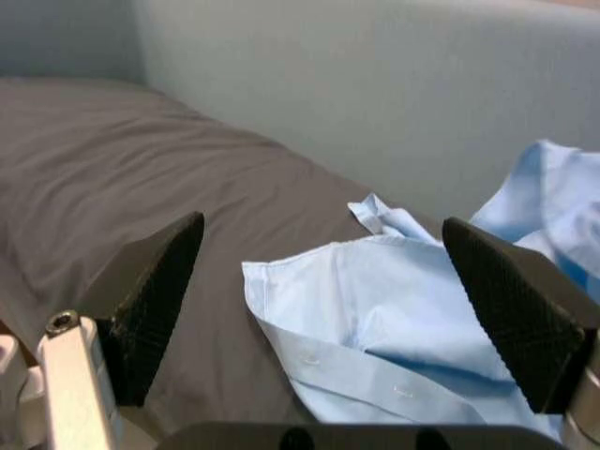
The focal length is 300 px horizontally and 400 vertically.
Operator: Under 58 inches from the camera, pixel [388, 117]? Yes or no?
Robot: yes
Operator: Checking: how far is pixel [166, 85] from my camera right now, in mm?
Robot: 1017 millimetres.
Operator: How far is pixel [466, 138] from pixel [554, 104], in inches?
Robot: Just about 5.9 inches.
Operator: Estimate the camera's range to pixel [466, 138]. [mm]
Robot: Looks like 649 millimetres.
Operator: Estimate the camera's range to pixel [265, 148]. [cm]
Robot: About 74.6 centimetres.
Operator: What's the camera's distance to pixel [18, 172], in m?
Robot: About 0.485 metres.
